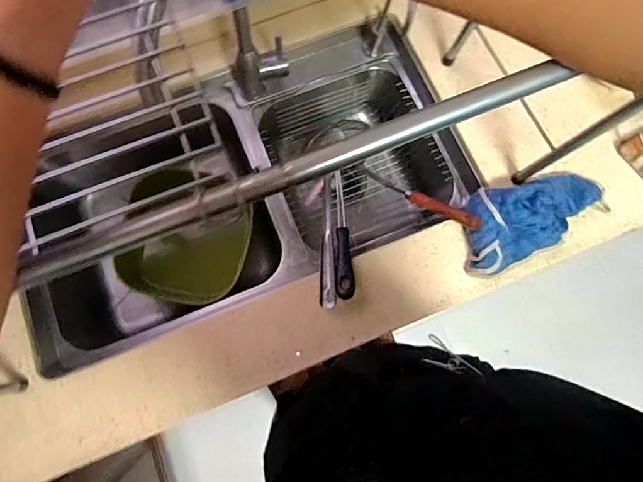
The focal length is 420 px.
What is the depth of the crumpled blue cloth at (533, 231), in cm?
67.0
